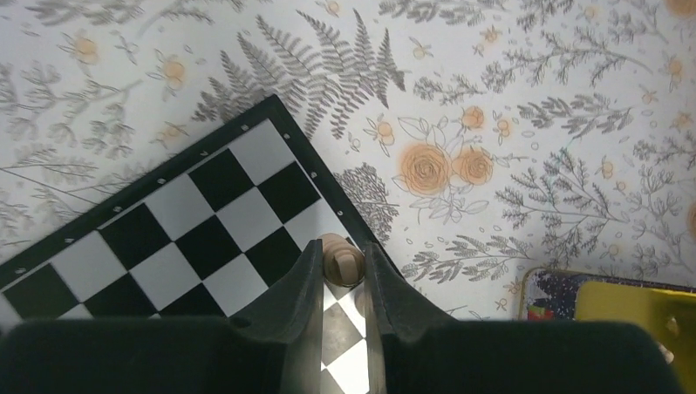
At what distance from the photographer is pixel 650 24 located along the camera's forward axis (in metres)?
0.324

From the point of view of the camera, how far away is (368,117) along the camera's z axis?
28.1 cm

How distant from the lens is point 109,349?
3.2 cm

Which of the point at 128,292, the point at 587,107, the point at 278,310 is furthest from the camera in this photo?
the point at 587,107

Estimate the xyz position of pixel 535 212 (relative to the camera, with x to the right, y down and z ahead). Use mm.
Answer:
(151, 12, 298)

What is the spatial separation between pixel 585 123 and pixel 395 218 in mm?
183

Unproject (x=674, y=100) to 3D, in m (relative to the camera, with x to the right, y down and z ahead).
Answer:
(0.287, -0.085, 0.324)

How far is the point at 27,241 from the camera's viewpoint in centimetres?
24.2

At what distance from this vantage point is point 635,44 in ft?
1.053

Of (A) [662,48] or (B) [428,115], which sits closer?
(B) [428,115]

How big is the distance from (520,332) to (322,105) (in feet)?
0.847

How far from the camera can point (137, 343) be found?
33 millimetres

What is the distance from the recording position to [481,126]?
0.295m

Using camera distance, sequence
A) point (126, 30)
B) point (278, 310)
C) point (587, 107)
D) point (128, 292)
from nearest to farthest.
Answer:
point (278, 310), point (128, 292), point (126, 30), point (587, 107)

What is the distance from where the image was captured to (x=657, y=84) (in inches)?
12.68

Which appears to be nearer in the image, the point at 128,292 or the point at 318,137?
the point at 128,292

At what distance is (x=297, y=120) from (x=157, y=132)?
0.316 feet

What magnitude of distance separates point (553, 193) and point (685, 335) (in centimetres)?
16.8

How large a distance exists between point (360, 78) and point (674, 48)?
28.6 cm

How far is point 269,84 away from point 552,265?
0.261 m

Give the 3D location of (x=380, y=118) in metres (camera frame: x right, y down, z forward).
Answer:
(0.025, -0.059, 0.283)

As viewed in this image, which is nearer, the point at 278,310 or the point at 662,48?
the point at 278,310

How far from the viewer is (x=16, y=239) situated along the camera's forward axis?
0.791ft
